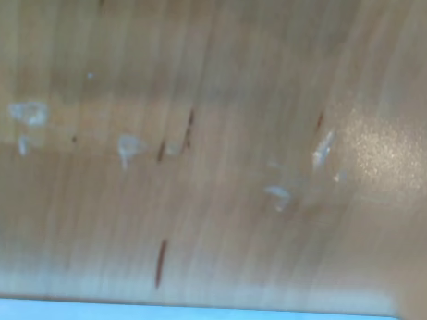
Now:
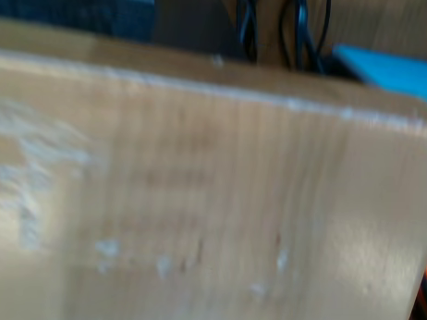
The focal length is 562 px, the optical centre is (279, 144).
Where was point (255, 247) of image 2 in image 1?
[282, 130]
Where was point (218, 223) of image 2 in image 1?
[223, 87]
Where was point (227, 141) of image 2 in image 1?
out of view
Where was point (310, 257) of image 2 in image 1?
[366, 150]
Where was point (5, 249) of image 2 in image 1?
out of view
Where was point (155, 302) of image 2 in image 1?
[118, 203]
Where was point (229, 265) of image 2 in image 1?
[237, 156]
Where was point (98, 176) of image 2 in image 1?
out of view
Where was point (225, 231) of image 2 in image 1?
[233, 102]
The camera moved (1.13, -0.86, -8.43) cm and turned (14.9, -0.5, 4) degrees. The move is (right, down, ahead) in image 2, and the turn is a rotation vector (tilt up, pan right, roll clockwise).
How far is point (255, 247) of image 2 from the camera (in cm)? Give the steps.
Match in image 1: (282, 130)
Lens distortion: small
Without the rotation = (282, 130) rotated by (-14.9, 0.5, -4) degrees = (291, 278)
Shift in x = 291 - 255 = 36 px
Pixels from centre = 291 - 279 = 12 px
Depth = (focal length * move right - pixels from centre * move ahead) / shift = (562 * 1.13 - 12 * (-8.43)) / 36 = (635.06 - (-101.16)) / 36 = 736.22 / 36 = 20.5 cm
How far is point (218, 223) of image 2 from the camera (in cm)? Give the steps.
Match in image 1: (223, 87)
Lens distortion: small
Without the rotation = (223, 87) rotated by (-14.9, 0.5, -4) degrees = (229, 238)
Shift in y = 238 - 223 = 15 px
Pixels from centre = 238 - 144 = 94 px
Depth = (focal length * move down - pixels from centre * move ahead) / shift = (562 * (-0.86) - 94 * (-8.43)) / 15 = (-483.32 - (-792.42)) / 15 = 309.1 / 15 = 20.6 cm
